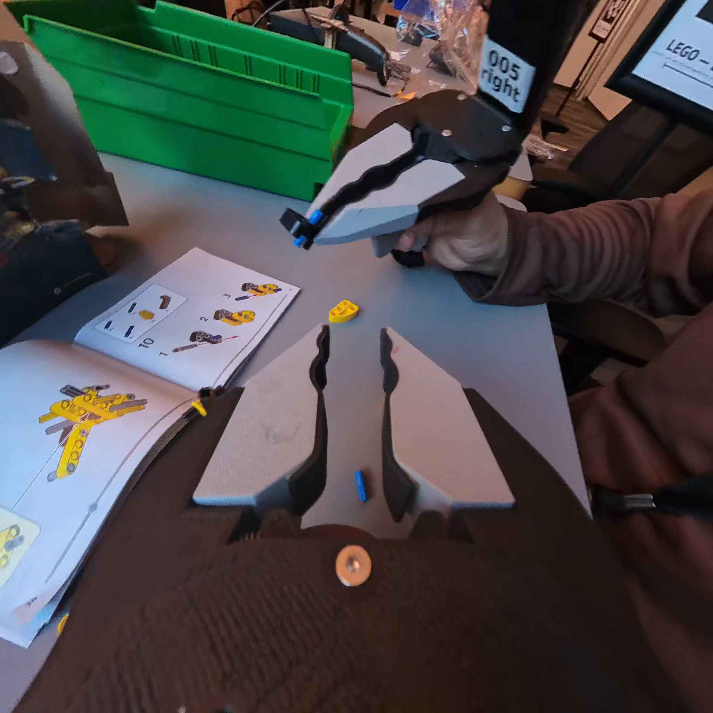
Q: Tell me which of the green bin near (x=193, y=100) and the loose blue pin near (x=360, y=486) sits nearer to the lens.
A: loose blue pin
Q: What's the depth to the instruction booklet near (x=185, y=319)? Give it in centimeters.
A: 21.6
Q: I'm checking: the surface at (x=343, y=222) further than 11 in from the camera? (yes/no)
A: No.
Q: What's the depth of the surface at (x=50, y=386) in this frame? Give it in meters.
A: 0.149
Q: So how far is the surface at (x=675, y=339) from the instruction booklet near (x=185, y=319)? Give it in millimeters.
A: 366
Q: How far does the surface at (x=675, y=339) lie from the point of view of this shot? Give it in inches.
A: 9.0
